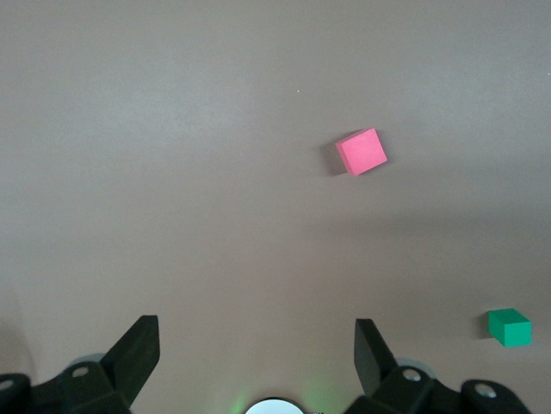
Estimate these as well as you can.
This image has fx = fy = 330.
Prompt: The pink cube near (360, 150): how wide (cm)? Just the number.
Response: 6.5

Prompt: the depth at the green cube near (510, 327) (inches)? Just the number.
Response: 24.6

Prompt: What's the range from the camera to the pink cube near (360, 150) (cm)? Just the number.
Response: 54.8

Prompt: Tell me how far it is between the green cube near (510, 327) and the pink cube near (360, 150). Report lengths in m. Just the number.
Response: 0.447

